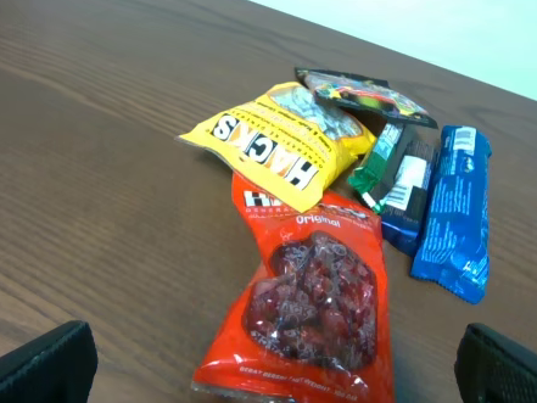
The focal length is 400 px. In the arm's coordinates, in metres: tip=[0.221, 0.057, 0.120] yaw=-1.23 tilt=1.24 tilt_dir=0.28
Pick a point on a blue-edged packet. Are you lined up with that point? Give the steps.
Blue-edged packet: at (453, 257)
Where the gripper would land if it went straight down: below the picture
Gap right in the picture ≈ 0.148 m
Gap up in the picture ≈ 0.124 m
Picture right, in the arm's axes = (cos(yaw), sin(yaw)) = (cos(-1.23), sin(-1.23)) = (0.334, -0.942)
Picture up, in the arm's axes = (-sin(yaw), cos(yaw)) = (0.942, 0.334)
Move = gap right × picture right + gap up × picture up = 0.148 × (0.334, -0.942) + 0.124 × (0.942, 0.334) = (0.166, -0.098) m
Goal = tip + move = (0.221, 0.057) + (0.166, -0.098) = (0.387, -0.041) m
Length of the move = √(0.166² + (-0.098)²) = 0.193 m
Lined up (within 0.02 m)? 0.193 ≥ 0.02, so no
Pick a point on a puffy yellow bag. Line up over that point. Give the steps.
Puffy yellow bag: at (287, 140)
Where the gripper would land if it went straight down: below the picture
Gap right in the picture ≈ 0.026 m
Gap up in the picture ≈ 0.192 m
Picture right, in the arm's axes = (cos(yaw), sin(yaw)) = (cos(-1.23), sin(-1.23)) = (0.334, -0.942)
Picture up, in the arm's axes = (-sin(yaw), cos(yaw)) = (0.942, 0.334)
Move = gap right × picture right + gap up × picture up = 0.026 × (0.334, -0.942) + 0.192 × (0.942, 0.334) = (0.190, 0.040) m
Goal = tip + move = (0.221, 0.057) + (0.190, 0.040) = (0.411, 0.097) m
Length of the move = √(0.190² + 0.040²) = 0.194 m
Lined up before the move (within 0.02 m)? 0.194 ≥ 0.02, so no
